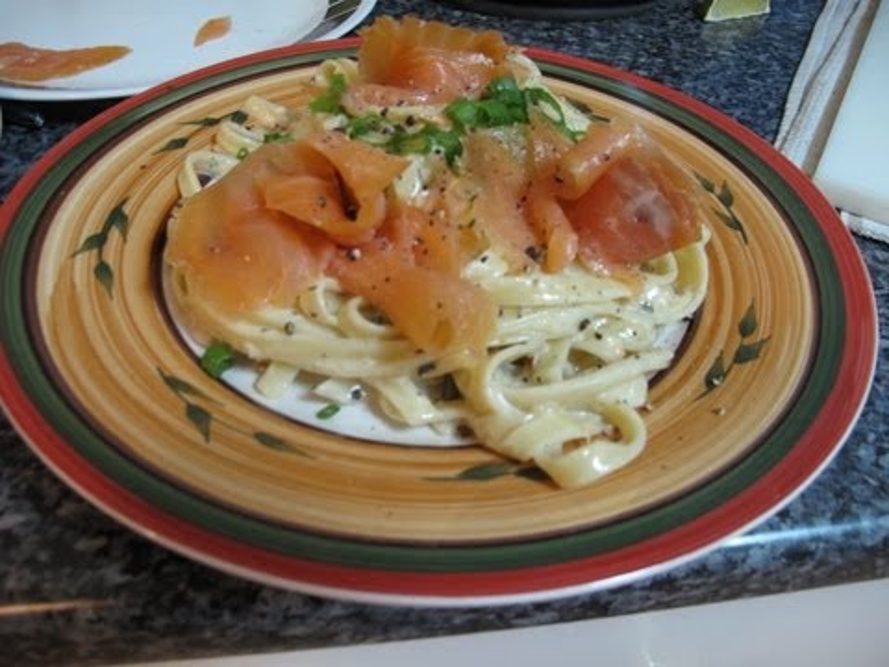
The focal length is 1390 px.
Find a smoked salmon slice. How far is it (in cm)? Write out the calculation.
Location: (245, 239)
Edge pixels: (243, 314), (247, 156)
Apparent span = sqrt((247 - 243)^2 + (314 - 156)^2) = 158 px
Actual span ≈ 4.7 cm
Distance = focal length * actual span / apparent span = 1390 * 4.7 / 158 = 41.3 cm
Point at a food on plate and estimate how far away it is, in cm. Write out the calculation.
Location: (447, 247)
Edge pixels: (180, 173), (688, 317)
Apparent span = sqrt((688 - 180)^2 + (317 - 173)^2) = 528 px
Actual span ≈ 16.2 cm
Distance = focal length * actual span / apparent span = 1390 * 16.2 / 528 = 42.6 cm
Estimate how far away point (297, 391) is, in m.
0.404
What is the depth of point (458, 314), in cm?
39.5
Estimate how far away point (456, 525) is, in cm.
35.7
